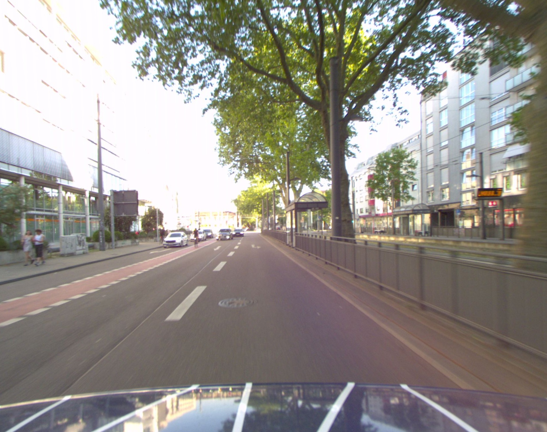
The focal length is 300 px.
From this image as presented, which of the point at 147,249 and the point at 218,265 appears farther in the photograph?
the point at 147,249

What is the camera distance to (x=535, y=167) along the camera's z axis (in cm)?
451

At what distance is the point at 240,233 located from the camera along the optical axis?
4989 cm

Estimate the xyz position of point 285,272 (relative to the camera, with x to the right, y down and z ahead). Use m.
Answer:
(0.38, 2.03, 10.75)

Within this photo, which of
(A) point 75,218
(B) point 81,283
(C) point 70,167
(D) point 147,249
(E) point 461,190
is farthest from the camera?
(E) point 461,190

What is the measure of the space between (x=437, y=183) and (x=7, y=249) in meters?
50.9

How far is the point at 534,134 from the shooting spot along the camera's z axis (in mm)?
4511

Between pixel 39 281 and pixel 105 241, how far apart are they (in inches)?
530

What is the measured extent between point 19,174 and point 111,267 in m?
18.0

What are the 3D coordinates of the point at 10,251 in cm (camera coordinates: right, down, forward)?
(-1298, 175, 1369)

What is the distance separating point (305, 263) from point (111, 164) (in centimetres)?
3972

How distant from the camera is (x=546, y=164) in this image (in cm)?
439

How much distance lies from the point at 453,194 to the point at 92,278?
46153mm

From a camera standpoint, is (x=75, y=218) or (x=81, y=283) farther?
(x=75, y=218)

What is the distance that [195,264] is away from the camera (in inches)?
564

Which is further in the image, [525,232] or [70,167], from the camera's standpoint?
[70,167]

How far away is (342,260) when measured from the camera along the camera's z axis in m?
8.21

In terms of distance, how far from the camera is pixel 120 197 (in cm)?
2453

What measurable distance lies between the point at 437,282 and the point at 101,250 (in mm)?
23130

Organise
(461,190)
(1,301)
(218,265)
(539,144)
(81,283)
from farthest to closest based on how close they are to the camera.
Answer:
(461,190) > (218,265) > (81,283) > (1,301) > (539,144)

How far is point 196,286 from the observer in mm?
8579

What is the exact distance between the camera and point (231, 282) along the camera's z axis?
29.8ft

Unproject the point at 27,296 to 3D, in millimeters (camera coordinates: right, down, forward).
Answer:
(-7255, 2354, 8145)
